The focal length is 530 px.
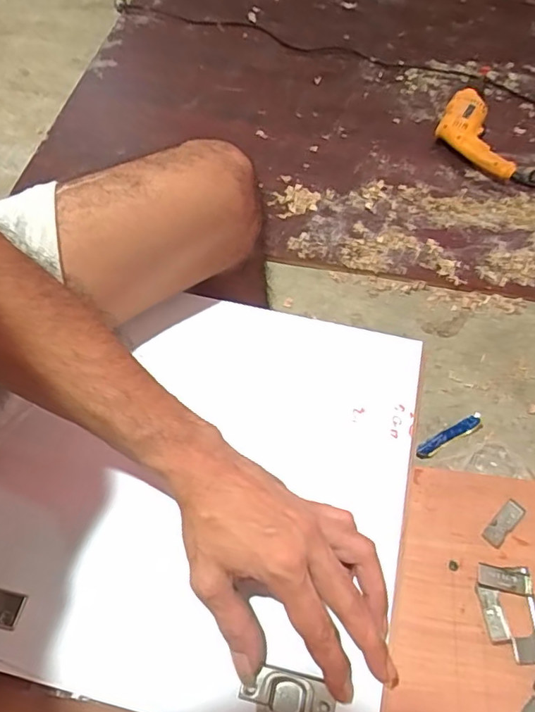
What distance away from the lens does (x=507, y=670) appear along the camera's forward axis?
1.210 feet

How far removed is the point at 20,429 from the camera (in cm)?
43.0

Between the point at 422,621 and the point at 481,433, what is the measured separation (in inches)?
20.61

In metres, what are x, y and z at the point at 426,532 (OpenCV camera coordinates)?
(0.126, 0.140, 0.419)

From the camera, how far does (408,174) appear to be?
1128 millimetres

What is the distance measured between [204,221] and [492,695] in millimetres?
403

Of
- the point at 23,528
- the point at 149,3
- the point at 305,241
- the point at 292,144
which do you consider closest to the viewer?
the point at 23,528

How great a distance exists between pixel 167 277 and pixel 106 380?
0.12m

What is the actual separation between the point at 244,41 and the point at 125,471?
1.35 m

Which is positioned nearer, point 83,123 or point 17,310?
point 17,310

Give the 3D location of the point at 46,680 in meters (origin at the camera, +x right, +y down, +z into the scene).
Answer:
(-0.145, 0.213, 0.354)

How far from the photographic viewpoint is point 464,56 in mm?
1326

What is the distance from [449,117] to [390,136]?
0.13 metres

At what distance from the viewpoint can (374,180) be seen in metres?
1.12

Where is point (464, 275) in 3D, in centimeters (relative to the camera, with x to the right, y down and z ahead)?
(37.5, -15.4, 99.6)

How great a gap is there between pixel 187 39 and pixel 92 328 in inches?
52.65

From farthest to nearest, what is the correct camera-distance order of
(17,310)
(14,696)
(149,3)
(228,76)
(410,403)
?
(149,3) → (228,76) → (410,403) → (14,696) → (17,310)

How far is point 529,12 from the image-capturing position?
1.44 m

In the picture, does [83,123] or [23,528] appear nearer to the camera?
[23,528]

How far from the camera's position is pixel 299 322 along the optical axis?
49.8cm

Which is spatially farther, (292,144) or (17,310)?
(292,144)

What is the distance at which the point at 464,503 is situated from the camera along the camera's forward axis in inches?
16.84

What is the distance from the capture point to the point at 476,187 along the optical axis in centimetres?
110.2
